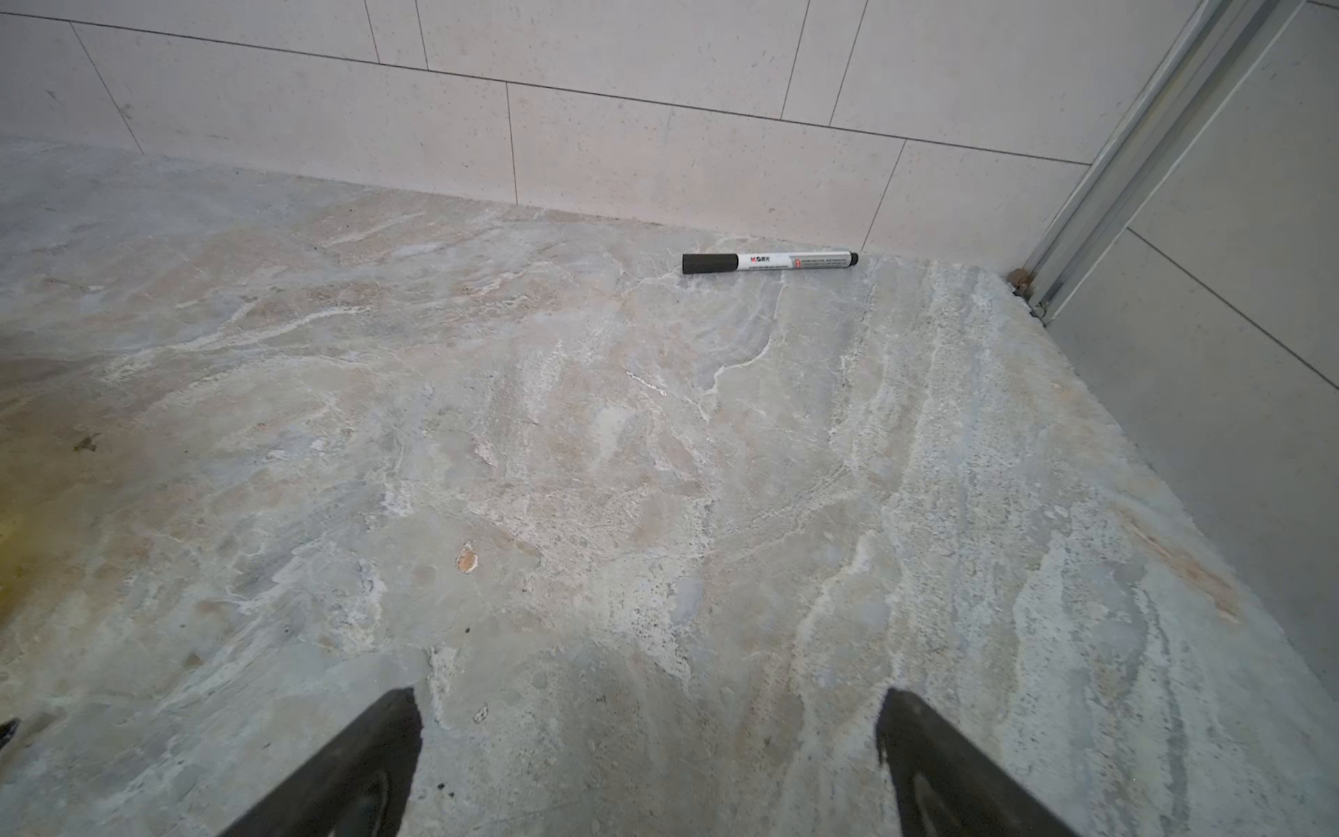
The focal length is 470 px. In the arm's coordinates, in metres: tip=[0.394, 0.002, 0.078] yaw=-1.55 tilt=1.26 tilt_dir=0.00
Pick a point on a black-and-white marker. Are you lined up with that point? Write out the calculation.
Black-and-white marker: at (699, 263)
Spot straight below the gripper: (629, 780)
Error right in the picture ≈ 0.043 m
Error up in the picture ≈ 0.298 m
Picture right, in the arm's axes = (cos(yaw), sin(yaw)) = (cos(-1.55), sin(-1.55)) = (0.021, -1.000)
Picture up, in the arm's axes = (-sin(yaw), cos(yaw)) = (1.000, 0.021)
Move = error right · picture right + error up · picture up = 0.043 · (0.021, -1.000) + 0.298 · (1.000, 0.021) = (0.299, -0.037) m
New position = tip + move = (0.394, 0.002) + (0.299, -0.037) = (0.693, -0.035) m
Length of the move = √(0.299² + (-0.037)²) = 0.301 m
Lined up (within 0.02 m)? 0.301 ≥ 0.02, so no
